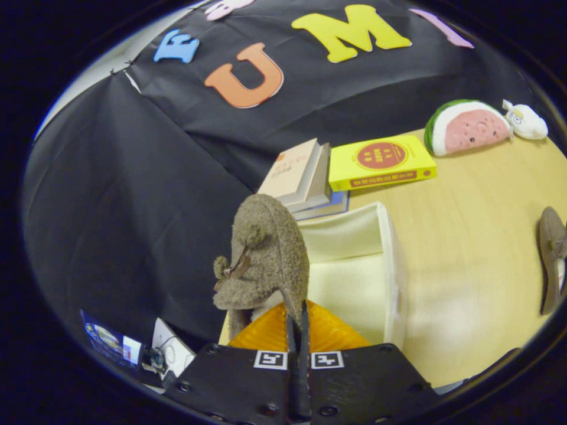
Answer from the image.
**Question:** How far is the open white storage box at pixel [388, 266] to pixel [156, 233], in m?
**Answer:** About 0.910 metres.

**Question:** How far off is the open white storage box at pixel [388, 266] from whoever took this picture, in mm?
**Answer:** About 154 millimetres.

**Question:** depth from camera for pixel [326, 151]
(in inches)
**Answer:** Roughly 21.9 inches from the viewpoint.

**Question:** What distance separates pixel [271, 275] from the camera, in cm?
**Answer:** The depth is 13.3 centimetres.

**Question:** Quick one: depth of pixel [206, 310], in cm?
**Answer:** Roughly 81.2 centimetres from the viewpoint.

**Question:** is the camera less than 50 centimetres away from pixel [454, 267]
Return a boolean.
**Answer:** True

